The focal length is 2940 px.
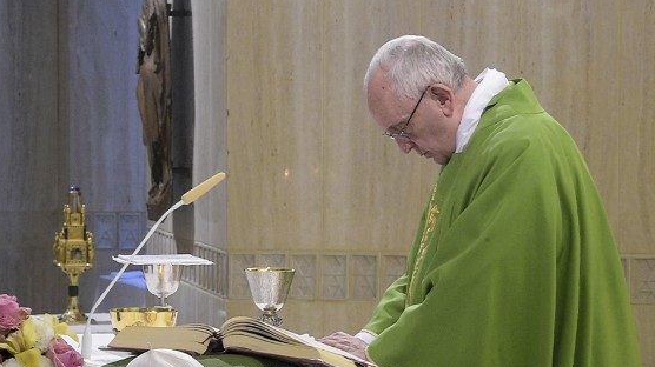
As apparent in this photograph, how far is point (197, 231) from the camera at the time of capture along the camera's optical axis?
557 inches

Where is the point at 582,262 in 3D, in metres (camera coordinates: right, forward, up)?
(0.73, 8.44, -0.23)

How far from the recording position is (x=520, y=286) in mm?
8276

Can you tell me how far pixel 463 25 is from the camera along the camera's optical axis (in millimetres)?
13056

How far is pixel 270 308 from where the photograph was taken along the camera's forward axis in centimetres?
824

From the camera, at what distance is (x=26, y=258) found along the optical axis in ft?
67.2

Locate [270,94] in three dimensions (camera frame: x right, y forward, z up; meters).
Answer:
(-0.25, 12.95, 0.39)

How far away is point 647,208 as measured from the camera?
13256mm

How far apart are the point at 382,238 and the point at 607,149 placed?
3.64 ft

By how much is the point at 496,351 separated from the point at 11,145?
40.7 ft

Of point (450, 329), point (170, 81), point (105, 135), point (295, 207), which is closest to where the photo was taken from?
point (450, 329)

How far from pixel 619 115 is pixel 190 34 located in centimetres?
244

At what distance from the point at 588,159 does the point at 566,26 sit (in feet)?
2.00

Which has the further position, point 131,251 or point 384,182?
point 131,251

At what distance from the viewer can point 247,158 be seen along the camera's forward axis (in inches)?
509

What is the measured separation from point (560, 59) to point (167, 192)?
294 cm

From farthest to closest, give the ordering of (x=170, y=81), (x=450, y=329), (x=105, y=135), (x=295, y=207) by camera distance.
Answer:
(x=105, y=135) → (x=170, y=81) → (x=295, y=207) → (x=450, y=329)

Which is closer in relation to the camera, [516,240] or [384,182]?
[516,240]

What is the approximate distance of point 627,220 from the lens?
13.3 meters

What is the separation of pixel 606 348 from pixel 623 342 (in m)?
0.16

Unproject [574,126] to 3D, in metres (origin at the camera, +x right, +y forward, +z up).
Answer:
(1.10, 13.17, 0.26)

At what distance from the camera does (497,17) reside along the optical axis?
515 inches

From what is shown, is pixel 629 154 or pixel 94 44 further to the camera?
pixel 94 44
